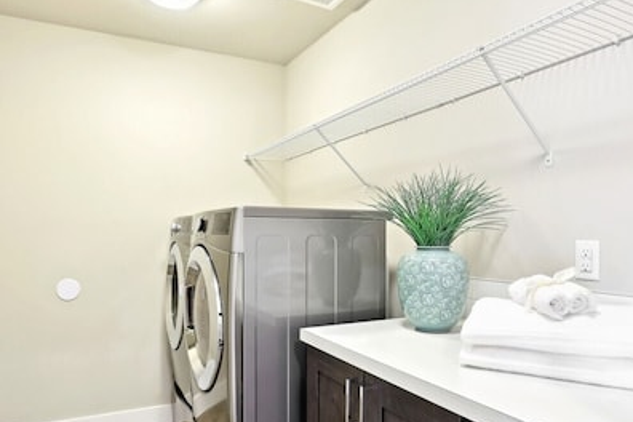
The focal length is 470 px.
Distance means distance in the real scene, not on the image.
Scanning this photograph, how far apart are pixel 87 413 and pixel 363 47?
8.45 ft

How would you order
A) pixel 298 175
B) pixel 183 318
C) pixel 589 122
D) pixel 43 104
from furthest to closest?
pixel 298 175, pixel 43 104, pixel 183 318, pixel 589 122

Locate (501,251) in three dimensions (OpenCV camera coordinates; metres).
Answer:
(0.64, 0.14, 1.65)

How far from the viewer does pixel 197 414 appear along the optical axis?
195 centimetres

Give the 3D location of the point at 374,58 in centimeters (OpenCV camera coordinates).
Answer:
(29, -75, 237)

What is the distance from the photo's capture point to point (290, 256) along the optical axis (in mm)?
1641

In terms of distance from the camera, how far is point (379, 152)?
7.60 feet

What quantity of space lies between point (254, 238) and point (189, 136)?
5.54 ft

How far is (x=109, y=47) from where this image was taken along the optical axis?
2826mm

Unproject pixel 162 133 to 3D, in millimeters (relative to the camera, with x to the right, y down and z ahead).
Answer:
(-969, -481, 2950)

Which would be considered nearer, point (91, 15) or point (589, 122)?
point (589, 122)

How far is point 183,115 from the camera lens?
9.90 feet

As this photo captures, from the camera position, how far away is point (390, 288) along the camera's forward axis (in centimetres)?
212

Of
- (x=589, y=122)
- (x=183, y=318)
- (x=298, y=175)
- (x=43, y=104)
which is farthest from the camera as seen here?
(x=298, y=175)

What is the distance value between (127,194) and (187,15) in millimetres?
1091

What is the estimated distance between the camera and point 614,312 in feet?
3.47

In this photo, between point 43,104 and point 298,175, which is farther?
point 298,175

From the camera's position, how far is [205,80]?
3091 millimetres

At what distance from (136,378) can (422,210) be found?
2.17 meters

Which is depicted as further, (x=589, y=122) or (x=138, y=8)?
(x=138, y=8)

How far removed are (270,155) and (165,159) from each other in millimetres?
693

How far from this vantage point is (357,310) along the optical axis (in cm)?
181

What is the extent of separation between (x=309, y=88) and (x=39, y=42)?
61.8 inches
